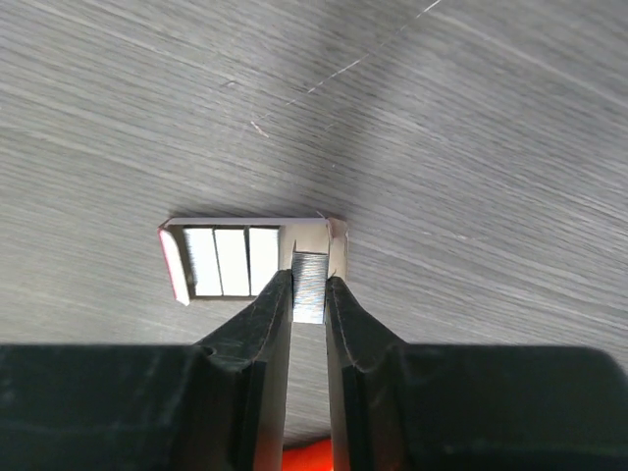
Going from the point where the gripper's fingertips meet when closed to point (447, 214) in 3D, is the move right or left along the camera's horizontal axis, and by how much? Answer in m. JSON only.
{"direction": "right", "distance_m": 0.059}

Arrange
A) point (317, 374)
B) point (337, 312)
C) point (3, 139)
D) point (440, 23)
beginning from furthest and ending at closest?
point (317, 374)
point (3, 139)
point (440, 23)
point (337, 312)

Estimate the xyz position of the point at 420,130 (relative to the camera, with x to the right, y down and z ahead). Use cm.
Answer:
(3.9, -3.9, 14.4)

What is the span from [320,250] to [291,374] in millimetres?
93

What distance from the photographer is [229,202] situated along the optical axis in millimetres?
160

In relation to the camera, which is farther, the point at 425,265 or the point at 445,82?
the point at 425,265

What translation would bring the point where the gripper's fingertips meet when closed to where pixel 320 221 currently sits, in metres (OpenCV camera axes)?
(0.005, -0.024, 0.014)

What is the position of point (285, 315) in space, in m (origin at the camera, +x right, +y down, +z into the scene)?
(-0.008, 0.022, 0.103)

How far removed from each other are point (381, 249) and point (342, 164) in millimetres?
45

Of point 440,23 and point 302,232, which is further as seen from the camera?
point 302,232

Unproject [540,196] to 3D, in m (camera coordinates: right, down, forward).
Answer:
(0.094, -0.016, 0.160)

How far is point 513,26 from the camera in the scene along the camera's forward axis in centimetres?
12.5

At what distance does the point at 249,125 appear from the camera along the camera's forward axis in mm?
142

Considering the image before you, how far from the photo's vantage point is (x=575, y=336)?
0.675ft

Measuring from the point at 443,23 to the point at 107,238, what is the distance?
0.158m

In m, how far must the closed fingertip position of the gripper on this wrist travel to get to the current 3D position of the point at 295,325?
0.060

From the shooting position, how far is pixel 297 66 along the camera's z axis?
131mm

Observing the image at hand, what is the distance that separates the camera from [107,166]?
151 millimetres

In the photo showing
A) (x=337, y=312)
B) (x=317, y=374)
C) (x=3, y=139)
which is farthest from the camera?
(x=317, y=374)

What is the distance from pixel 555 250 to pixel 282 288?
0.132 meters

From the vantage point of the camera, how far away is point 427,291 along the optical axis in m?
0.188

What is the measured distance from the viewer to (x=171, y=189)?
15.7 cm

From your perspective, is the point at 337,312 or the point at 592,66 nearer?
the point at 337,312

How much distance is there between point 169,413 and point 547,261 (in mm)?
190

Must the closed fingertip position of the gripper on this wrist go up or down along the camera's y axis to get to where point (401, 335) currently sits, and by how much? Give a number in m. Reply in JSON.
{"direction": "down", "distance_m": 0.035}

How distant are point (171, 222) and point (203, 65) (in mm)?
65

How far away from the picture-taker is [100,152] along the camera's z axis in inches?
5.80
